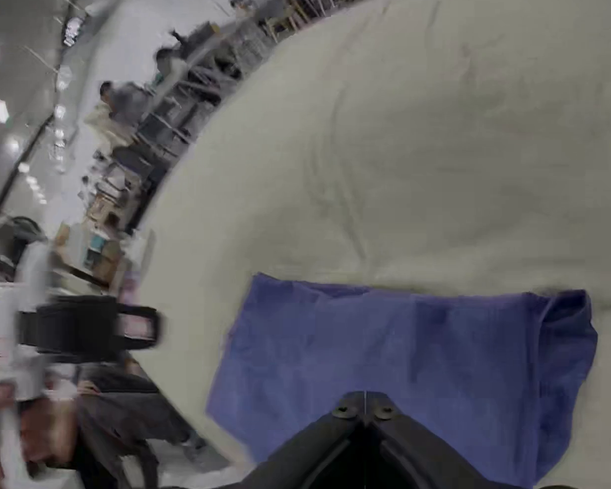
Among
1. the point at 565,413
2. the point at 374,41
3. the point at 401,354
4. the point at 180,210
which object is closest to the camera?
the point at 565,413

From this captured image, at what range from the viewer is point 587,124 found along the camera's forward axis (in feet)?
0.54

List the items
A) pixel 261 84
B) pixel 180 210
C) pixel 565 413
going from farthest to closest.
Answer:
pixel 261 84 → pixel 180 210 → pixel 565 413

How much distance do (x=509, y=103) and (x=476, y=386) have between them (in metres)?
0.30

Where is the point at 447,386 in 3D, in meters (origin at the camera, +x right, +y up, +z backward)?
(0.093, -0.096, -0.155)

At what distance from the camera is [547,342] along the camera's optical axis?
0.12 m

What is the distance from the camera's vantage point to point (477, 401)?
138mm

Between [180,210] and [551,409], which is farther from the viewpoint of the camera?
[180,210]

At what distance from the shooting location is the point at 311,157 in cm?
40.8

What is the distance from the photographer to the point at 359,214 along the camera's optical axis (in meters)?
0.29

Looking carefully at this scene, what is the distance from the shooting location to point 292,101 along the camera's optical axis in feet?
1.93

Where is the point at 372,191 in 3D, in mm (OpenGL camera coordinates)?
(71, 58, -296)

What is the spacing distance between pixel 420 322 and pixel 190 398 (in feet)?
1.05

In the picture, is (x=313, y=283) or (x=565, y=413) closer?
(x=565, y=413)

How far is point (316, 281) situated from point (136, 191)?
2.05 meters

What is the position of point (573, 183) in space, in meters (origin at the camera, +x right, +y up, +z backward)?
(0.218, 0.059, -0.158)

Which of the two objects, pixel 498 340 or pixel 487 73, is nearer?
pixel 498 340

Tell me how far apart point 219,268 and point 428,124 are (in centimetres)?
34.9

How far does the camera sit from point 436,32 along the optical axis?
16.29 inches

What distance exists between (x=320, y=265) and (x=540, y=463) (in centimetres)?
25.8

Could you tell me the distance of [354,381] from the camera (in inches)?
7.73

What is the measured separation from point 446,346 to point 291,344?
0.14 m

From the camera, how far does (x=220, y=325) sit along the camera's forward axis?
35.6 cm
